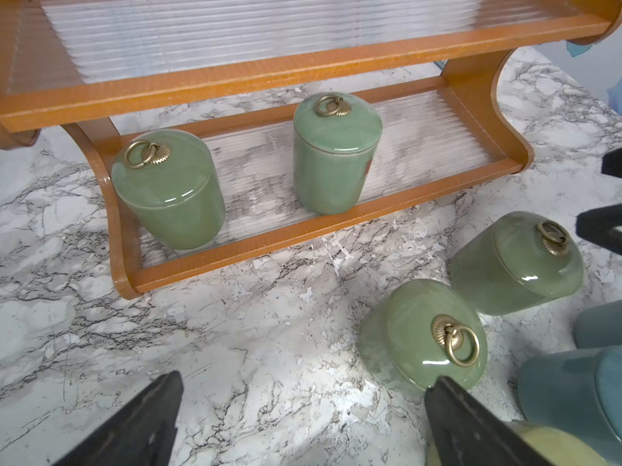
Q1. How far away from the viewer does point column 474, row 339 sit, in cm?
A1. The camera is 17.3 cm from point column 474, row 339.

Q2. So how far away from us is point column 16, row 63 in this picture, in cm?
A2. About 14.8 cm from the camera.

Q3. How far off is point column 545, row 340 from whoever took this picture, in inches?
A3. Depth: 10.9 in.

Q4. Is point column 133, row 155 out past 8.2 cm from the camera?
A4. Yes.

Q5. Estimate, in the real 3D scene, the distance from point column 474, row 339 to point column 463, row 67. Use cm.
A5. Best guess: 35.4 cm.

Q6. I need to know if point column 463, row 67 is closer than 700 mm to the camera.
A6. Yes.

